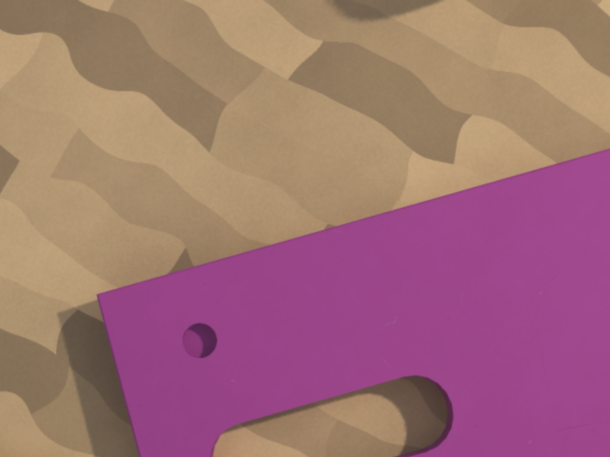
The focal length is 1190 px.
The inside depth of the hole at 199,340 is 4 mm.
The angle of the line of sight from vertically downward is 7 deg.
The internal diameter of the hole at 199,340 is 9 mm.
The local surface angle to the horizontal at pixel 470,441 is 0 deg.
